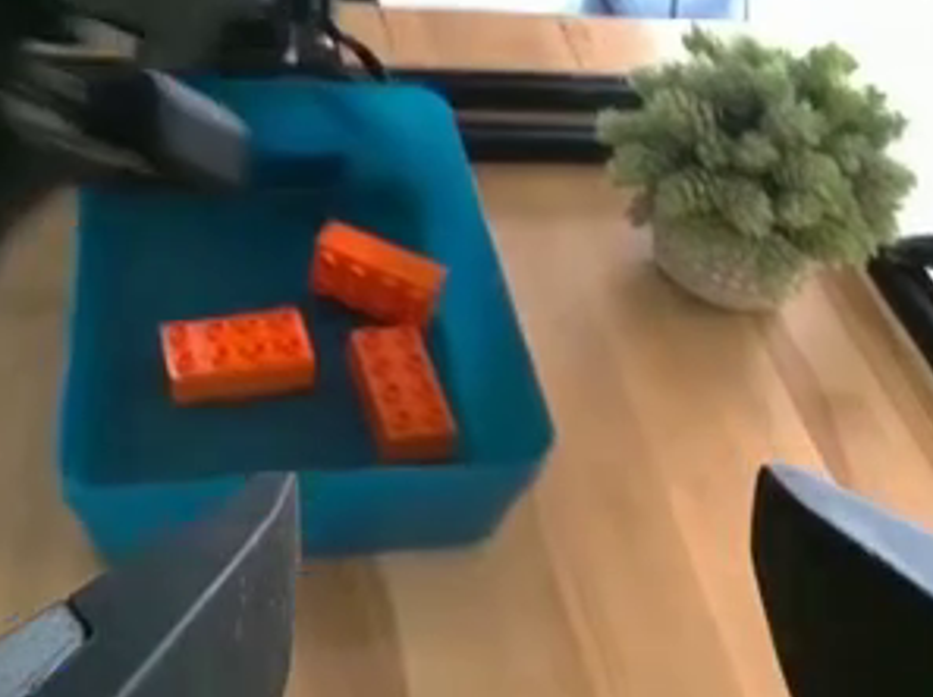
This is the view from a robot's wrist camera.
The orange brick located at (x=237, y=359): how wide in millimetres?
around 38 mm
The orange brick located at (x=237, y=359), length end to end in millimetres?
around 62 mm
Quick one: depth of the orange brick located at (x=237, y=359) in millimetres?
around 456 mm
